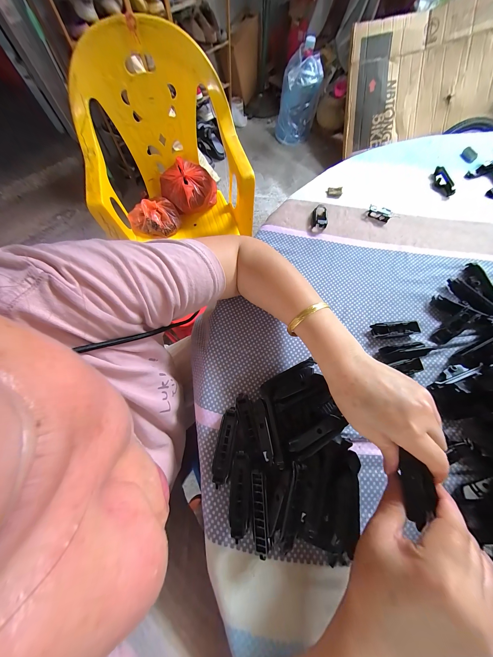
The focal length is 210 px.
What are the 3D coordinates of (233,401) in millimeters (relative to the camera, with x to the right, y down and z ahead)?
(-17, 95, 278)

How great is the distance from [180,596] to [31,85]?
8.966ft

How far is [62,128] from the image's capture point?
5.325ft

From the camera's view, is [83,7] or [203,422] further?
[83,7]

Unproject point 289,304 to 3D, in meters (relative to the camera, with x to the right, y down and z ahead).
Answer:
(0.050, -0.027, 0.243)

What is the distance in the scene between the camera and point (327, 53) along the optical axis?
1.679 meters

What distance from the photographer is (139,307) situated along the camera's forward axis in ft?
0.661

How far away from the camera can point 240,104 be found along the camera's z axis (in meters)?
1.966

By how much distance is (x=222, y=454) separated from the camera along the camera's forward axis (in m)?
0.237

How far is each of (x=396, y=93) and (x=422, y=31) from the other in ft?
1.082

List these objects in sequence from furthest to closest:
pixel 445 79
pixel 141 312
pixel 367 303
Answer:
pixel 445 79 → pixel 367 303 → pixel 141 312

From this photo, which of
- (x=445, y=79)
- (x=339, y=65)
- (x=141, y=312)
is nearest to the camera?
(x=141, y=312)

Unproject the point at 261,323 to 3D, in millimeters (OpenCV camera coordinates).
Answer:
(22, -7, 315)

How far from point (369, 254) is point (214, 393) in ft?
1.119

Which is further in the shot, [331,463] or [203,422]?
[203,422]

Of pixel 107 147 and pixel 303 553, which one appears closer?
pixel 303 553

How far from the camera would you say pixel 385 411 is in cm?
17.2

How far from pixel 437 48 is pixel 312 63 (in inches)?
29.96

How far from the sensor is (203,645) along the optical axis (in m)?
0.236

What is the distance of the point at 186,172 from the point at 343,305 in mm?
906

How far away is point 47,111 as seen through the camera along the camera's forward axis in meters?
1.555

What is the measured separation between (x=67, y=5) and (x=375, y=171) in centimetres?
166.8

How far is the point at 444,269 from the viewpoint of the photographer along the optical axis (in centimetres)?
35.1
